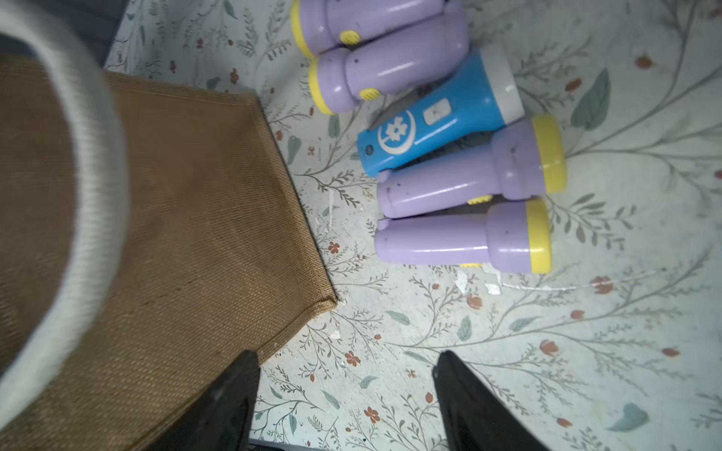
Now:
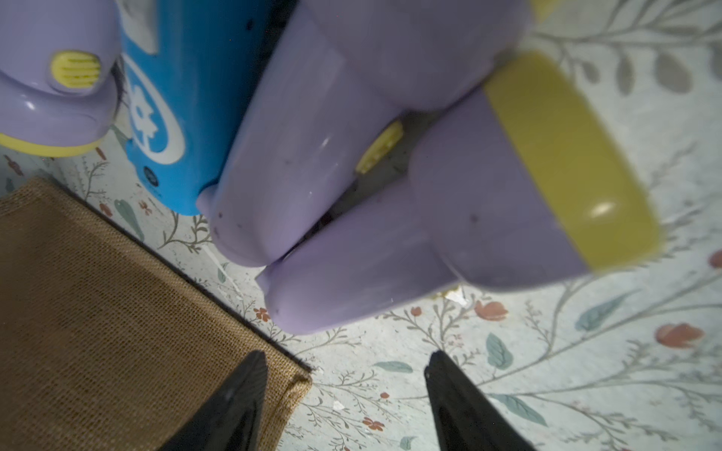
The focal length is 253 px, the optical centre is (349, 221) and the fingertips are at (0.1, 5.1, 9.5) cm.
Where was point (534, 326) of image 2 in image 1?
[490, 319]
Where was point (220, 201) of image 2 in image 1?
[403, 181]
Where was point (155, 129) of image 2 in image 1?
[397, 139]
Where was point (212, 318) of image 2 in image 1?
[300, 232]
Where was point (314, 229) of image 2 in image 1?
[433, 212]
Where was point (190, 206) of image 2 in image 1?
[372, 171]
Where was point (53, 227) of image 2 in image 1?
[246, 126]
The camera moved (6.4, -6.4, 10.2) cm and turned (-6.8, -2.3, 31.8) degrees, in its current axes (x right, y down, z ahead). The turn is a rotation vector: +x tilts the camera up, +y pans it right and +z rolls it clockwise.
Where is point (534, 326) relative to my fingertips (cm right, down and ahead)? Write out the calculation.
In image 1: (490, 319)
Lens distortion: small
With the camera's turn undone = (490, 319) rotated by (6.8, 2.3, -31.8) degrees = (523, 199)
Disparity in y = 199 - 326 = -127 px
Pixels from centre = 199 - 221 = -22 px
Depth = (focal length * move down - pixels from centre * move ahead) / disparity = (253 * (-6.4) - (-22) * 10.2) / (-127) = (-1619.2 - (-224.4)) / (-127) = -1394.8 / (-127) = 11.0 cm
Right of the camera ≈ 8.0 cm
Down from the camera ≈ 4.3 cm
Offset = (right, down, depth) - fingertips = (8.0, 4.3, 11.0) - (0.1, 5.1, 9.5) = (7.9, -0.8, 1.5) cm
Would closing now pinch that exact spot? no
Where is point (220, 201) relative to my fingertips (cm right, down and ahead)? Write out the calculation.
In image 1: (403, 181)
Lens distortion: small
With the camera's turn undone = (403, 181) rotated by (6.8, 2.3, -31.8) degrees = (376, 124)
Disparity in x = 376 - 220 = 156 px
Pixels from centre = 376 - 349 = 27 px
Depth = (focal length * move right - pixels from centre * move ahead) / disparity = (253 * 6.4 - 27 * 10.2) / 156 = (1619.2 - 275.4) / 156 = 1343.8 / 156 = 8.6 cm
Right of the camera = (x - centre x) * depth / focal length = (220 - 349) * 8.6 / 253 = -4.4 cm
Down from the camera = (y - centre y) * depth / focal length = (201 - 221) * 8.6 / 253 = -0.7 cm
Offset = (right, down, depth) - fingertips = (-4.4, -0.7, 8.6) - (0.1, 5.1, 9.5) = (-4.5, -5.8, -0.9) cm
Would closing now pinch that exact spot? no
